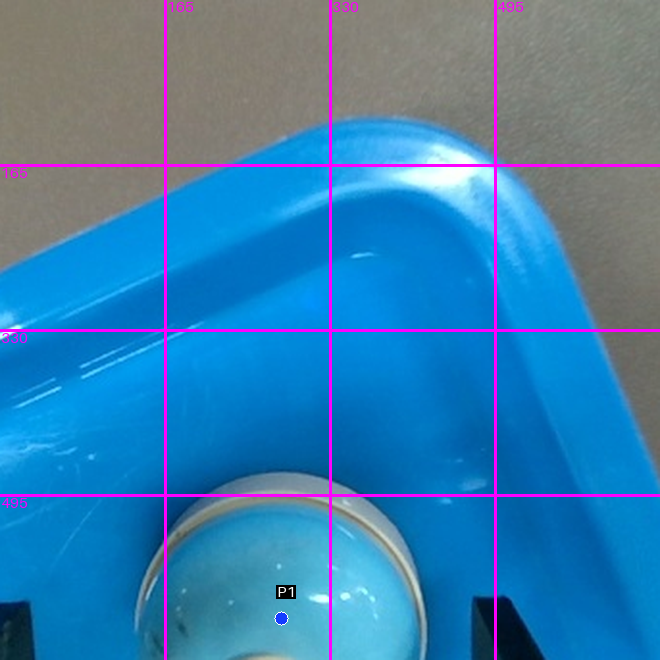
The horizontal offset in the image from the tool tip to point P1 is 7 mm to the right.
